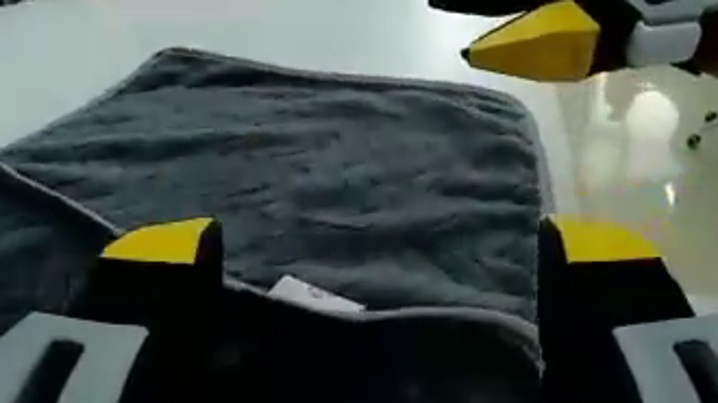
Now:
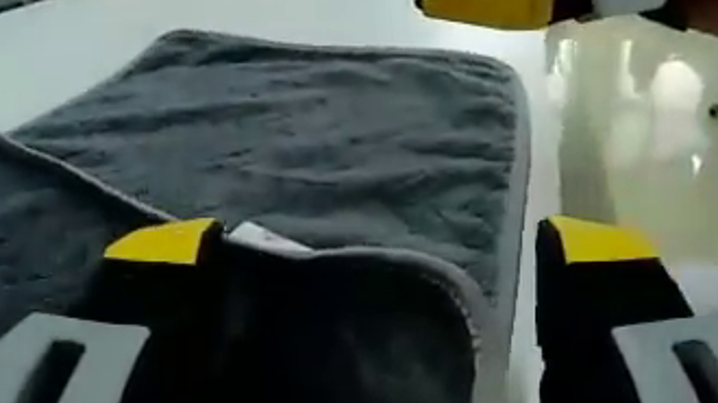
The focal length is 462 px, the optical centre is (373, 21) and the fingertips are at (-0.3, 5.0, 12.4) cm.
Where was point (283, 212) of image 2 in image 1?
[316, 260]
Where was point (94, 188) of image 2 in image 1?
[95, 225]
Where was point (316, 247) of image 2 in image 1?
[368, 304]
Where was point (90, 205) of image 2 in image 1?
[91, 246]
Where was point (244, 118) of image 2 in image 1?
[253, 150]
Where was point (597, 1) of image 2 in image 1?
[631, 55]
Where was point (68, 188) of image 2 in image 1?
[66, 225]
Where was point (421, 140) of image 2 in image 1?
[446, 181]
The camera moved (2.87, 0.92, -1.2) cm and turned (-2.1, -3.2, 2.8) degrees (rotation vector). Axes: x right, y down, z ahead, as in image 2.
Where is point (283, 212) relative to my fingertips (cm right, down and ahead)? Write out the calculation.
In image 1: (316, 260)
Lens distortion: large, but it has little effect on this depth
With the camera's turn undone = (316, 260) rotated by (2.1, 3.2, -2.8) degrees = (354, 240)
Disparity in x = 354 − 283 = 71 px
Pixels from centre = 354 − 373 = -19 px
Depth = (focal length × move right − pixels from centre × move ahead) / disparity = (462 × 2.87 − (-19) × (-1.2)) / 71 = (1325.94 − 22.8) / 71 = 1303.14 / 71 = 18.4 cm
Right of the camera ≈ -3.9 cm
Down from the camera ≈ 8.3 cm
Offset = (right, down, depth) − fingertips = (-3.9, 8.3, 18.4) − (-0.3, 5.0, 12.4) = (-3.6, 3.3, 6.0) cm
If I closed now, would that point be between the fingertips? no
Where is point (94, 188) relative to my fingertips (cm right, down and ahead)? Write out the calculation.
In image 1: (95, 225)
Lens distortion: too large to triangulate
Estimated depth ≈ 17.4 cm
Right of the camera ≈ -12.8 cm
Down from the camera ≈ 7.7 cm
Offset = (right, down, depth) − fingertips = (-12.8, 7.7, 17.4) − (-0.3, 5.0, 12.4) = (-12.5, 2.7, 5.0) cm
If I closed now, would that point be between the fingertips? no
